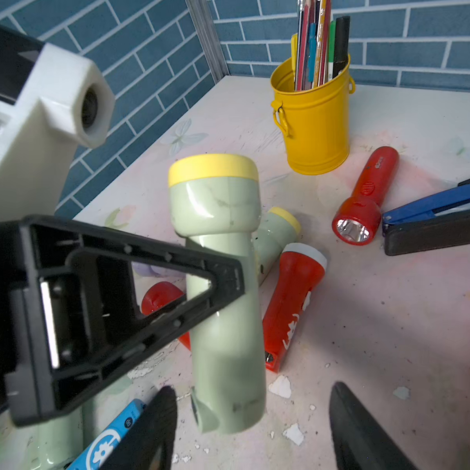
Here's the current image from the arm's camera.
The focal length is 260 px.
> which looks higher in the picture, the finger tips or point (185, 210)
point (185, 210)
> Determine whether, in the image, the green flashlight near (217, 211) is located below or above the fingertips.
above
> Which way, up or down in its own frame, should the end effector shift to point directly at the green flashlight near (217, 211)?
up
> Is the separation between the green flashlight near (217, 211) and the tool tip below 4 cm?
no
